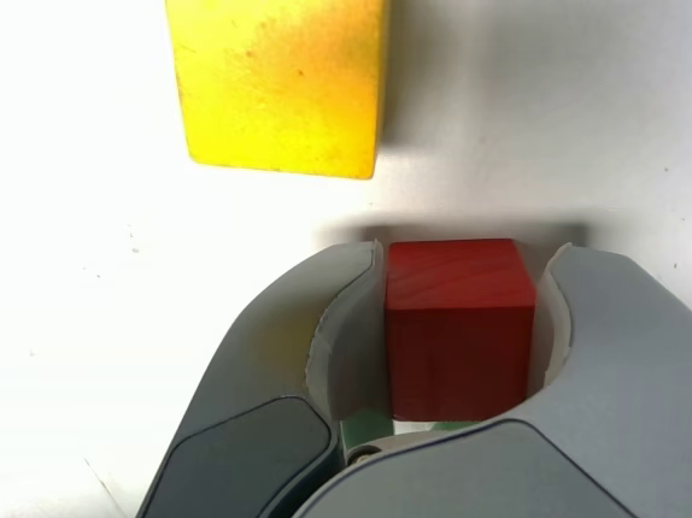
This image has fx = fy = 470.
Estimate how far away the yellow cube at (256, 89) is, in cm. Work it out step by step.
True span ≈ 4.0 cm
Endpoints: (179, 89), (381, 89)
Span in the image = 381 − 179 = 202 px
Depth = focal length × true span / span in the image = 470 × 4.0 / 202 = 9.3 cm
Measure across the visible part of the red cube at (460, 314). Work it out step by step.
True span ≈ 5.4 cm
Endpoints: (460, 241), (460, 419)
Span in the image = 419 − 241 = 178 px
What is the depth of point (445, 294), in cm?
12.0
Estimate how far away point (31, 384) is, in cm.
19.8
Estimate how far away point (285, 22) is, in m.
0.086
